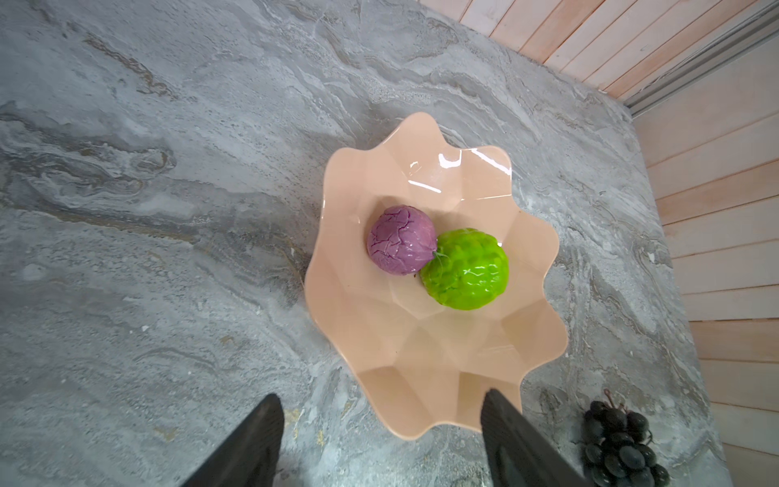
Q: Quick check: is the purple fruit seen at <401, 237> more than 3 inches wide?
A: nope
Q: Hey, the place where the purple fruit seen at <401, 237> is: how would the fruit bowl seen at <426, 354> have to move to get there, in the camera's left/right, up/down and forward/back?
A: left by 1 inch, then up by 4 inches, then back by 1 inch
